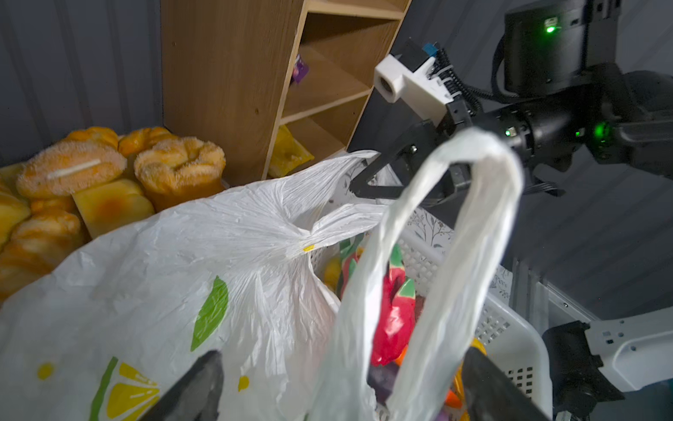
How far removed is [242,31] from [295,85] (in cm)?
14.5

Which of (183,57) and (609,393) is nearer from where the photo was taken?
(609,393)

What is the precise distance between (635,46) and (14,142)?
0.939m

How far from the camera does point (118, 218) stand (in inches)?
14.76

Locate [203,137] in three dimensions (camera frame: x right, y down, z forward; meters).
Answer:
(-0.243, -0.126, 0.529)

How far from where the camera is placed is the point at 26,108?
394 mm

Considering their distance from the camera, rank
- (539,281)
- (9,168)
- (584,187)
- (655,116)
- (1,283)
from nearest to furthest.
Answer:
1. (655,116)
2. (1,283)
3. (9,168)
4. (584,187)
5. (539,281)

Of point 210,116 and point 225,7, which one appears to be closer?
point 225,7

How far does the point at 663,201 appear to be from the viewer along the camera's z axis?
20.15 inches

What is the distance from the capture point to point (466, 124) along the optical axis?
228 mm

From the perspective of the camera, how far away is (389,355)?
32.9 centimetres

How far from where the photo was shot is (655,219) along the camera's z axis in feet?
1.736

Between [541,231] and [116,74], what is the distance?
0.867m

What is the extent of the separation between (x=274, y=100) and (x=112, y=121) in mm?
315

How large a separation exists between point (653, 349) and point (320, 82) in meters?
0.597

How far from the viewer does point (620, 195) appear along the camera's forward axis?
0.540m

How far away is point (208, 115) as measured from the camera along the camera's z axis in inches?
19.46

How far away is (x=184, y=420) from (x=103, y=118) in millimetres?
571

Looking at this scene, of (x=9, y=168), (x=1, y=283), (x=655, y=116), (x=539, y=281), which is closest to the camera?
(x=655, y=116)

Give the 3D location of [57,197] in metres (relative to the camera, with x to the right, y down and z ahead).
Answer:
(-0.350, -0.017, 0.368)

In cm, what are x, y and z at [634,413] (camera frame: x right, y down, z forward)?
(53.7, 34.0, 52.5)

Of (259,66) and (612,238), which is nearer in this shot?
(259,66)

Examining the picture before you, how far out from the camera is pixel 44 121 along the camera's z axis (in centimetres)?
41.8
